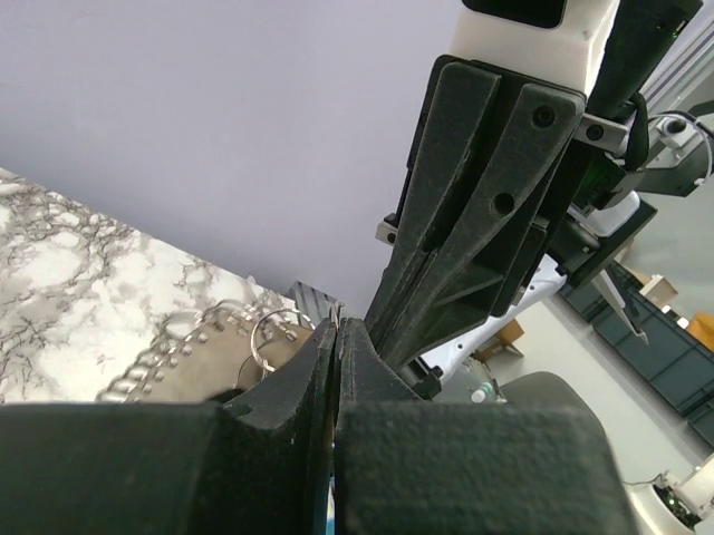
How much distance separates the camera from the point at column 464, row 64?
a) 15.3 cm
b) 3.3 cm
c) 7.1 cm
d) 32.7 cm
-> a
Need depth of the point at column 50, row 61 from the camera.
a) 51.0 cm
b) 75.0 cm
-> a
Please compare the point at column 39, row 369 and the point at column 98, row 241 and say which is nearer to the camera.
a) the point at column 98, row 241
b) the point at column 39, row 369
-> b
Pick the farther one: the point at column 572, row 260 or the point at column 421, row 32.
a) the point at column 421, row 32
b) the point at column 572, row 260
-> a
How far back from the lens is the point at column 105, row 292?
a) 11.3 cm
b) 23.2 cm
c) 47.8 cm
d) 98.3 cm
-> c
